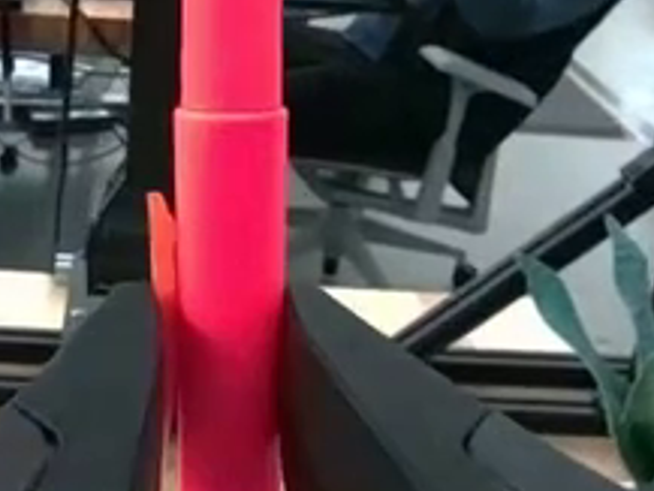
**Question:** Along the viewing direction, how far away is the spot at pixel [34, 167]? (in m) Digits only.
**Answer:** 2.74

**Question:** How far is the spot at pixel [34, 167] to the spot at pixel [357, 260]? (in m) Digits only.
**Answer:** 1.01

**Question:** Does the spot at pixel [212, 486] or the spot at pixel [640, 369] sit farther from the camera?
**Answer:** spot at pixel [640, 369]

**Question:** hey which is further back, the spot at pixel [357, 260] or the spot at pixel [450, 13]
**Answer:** spot at pixel [357, 260]

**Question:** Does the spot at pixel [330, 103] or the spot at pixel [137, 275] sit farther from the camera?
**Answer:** spot at pixel [330, 103]

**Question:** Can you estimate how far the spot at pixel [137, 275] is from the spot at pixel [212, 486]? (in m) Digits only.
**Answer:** 0.56

